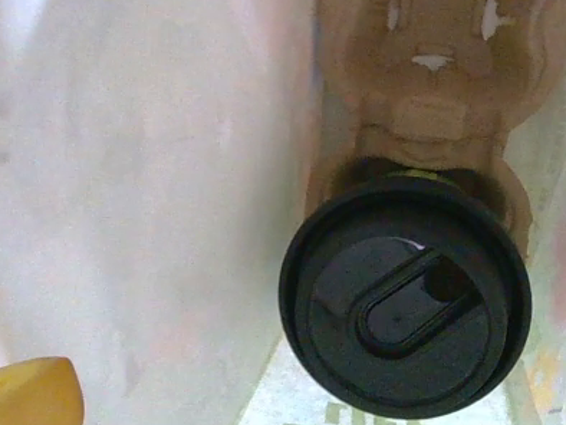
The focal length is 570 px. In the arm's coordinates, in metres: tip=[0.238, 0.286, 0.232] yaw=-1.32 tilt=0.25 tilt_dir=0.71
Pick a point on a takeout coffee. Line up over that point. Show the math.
Takeout coffee: pixel (405, 292)
Spot straight below the gripper: (378, 208)
Offset right in the image: about 0.010 m
Offset up in the image: about -0.027 m
Image right, in the arm's axes = (cos(yaw), sin(yaw)) = (cos(-1.32), sin(-1.32)) = (0.248, -0.969)
Image up, in the arm's axes = (-sin(yaw), cos(yaw)) = (0.969, 0.248)
Move = offset right * image right + offset up * image up = 0.010 * (0.248, -0.969) + (-0.027) * (0.969, 0.248) = (-0.024, -0.016) m
Goal = tip + move = (0.238, 0.286) + (-0.024, -0.016) = (0.214, 0.270) m
Distance to move = sqrt((-0.024)^2 + (-0.016)^2) = 0.029 m
Lined up already (within 0.02 m)? 0.029 >= 0.02, so no
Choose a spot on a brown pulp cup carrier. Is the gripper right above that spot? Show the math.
Brown pulp cup carrier: pixel (446, 15)
Spot straight below the gripper: (378, 208)
Offset right in the image: about 0.028 m
Offset up in the image: about 0.066 m
Image right, in the arm's axes = (cos(yaw), sin(yaw)) = (cos(-1.32), sin(-1.32)) = (0.248, -0.969)
Image up, in the arm's axes = (-sin(yaw), cos(yaw)) = (0.969, 0.248)
Move = offset right * image right + offset up * image up = 0.028 * (0.248, -0.969) + 0.066 * (0.969, 0.248) = (0.071, -0.011) m
Goal = tip + move = (0.238, 0.286) + (0.071, -0.011) = (0.309, 0.275) m
Distance to move = sqrt(0.071^2 + (-0.011)^2) = 0.072 m
Lined up (within 0.02 m)? 0.072 >= 0.02, so no
